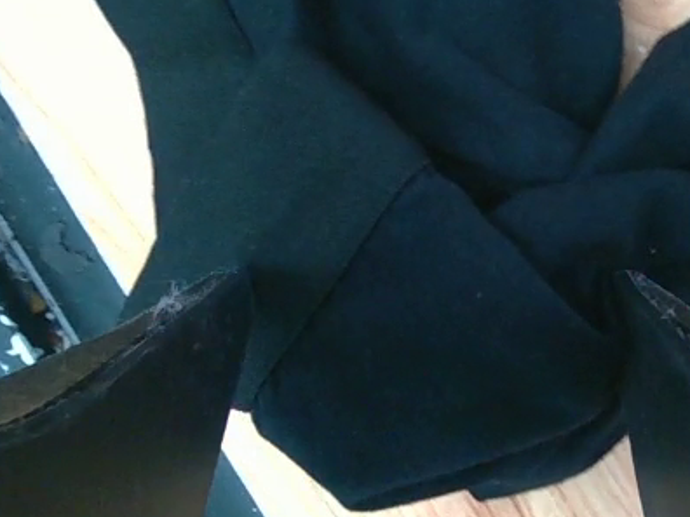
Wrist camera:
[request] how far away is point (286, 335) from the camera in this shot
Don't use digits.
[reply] Fifteen centimetres
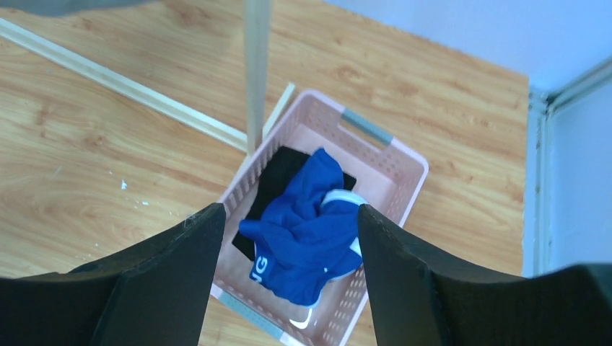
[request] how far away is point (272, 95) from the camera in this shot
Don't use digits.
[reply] Fifty-three centimetres
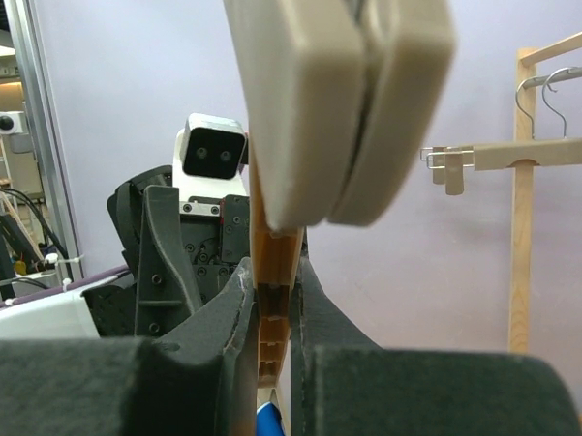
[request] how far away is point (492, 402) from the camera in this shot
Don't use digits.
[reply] Three centimetres
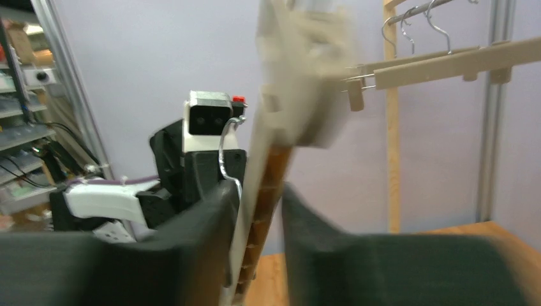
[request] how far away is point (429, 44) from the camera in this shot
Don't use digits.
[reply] Sixty-five centimetres
